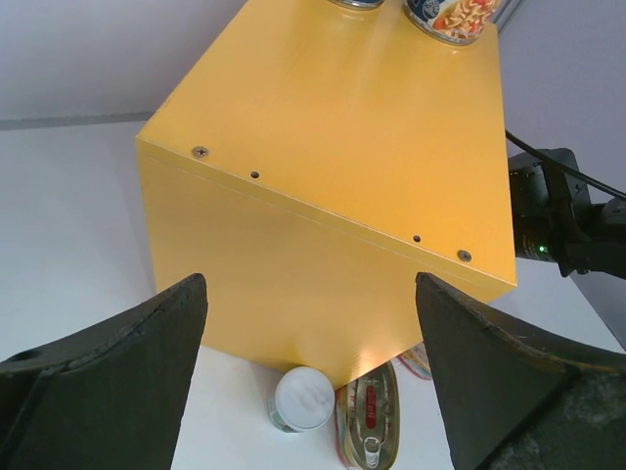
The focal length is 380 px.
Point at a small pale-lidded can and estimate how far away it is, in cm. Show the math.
Pixel: (300, 405)
Edge pixels: (269, 399), (334, 399)
Size in pixels = 334 − 269 = 65 px
Real size ≈ 7.4 cm
Depth = focal length × real size ÷ size in pixels = 380 × 7.4 ÷ 65 = 43.3 cm
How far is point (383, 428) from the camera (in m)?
0.464
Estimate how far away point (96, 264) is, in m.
0.507
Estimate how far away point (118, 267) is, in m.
0.513
